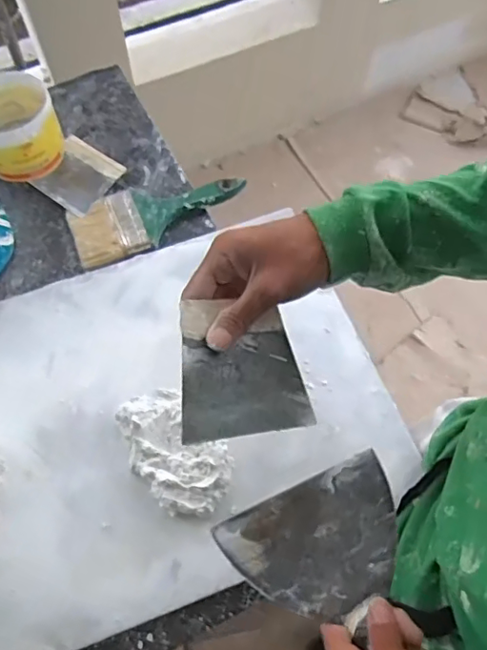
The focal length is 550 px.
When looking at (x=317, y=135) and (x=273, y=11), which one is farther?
(x=317, y=135)

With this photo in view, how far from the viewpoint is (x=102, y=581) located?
0.53 metres

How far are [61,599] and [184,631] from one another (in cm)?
12.8

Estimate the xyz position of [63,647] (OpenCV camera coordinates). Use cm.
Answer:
(-17.6, 31.5, 50.4)

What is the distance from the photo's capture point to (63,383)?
0.63 m

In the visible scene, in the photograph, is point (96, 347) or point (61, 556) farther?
point (96, 347)

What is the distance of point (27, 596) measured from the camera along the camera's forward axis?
20.60 inches

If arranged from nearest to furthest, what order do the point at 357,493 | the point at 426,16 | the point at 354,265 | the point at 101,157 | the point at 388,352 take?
1. the point at 354,265
2. the point at 357,493
3. the point at 101,157
4. the point at 388,352
5. the point at 426,16

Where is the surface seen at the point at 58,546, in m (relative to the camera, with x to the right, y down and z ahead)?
(-0.193, 0.231, 0.546)

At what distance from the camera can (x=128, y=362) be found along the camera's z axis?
25.40 inches

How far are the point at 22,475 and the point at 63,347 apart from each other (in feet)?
0.52

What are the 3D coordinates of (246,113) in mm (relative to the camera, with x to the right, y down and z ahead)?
(8, -645, 1745)

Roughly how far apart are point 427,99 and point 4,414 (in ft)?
5.90

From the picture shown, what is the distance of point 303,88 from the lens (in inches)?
68.84

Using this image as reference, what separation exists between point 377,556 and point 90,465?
0.33 meters

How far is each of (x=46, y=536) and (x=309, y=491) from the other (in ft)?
0.99

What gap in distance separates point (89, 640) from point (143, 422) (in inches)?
8.68

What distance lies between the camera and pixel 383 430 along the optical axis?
0.60 m

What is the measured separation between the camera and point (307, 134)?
1.82 metres

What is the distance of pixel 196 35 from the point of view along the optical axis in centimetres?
155.0

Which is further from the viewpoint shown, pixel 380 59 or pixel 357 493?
pixel 380 59

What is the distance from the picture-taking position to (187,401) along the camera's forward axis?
36.5cm

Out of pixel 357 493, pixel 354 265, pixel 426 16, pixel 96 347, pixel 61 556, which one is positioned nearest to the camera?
pixel 354 265
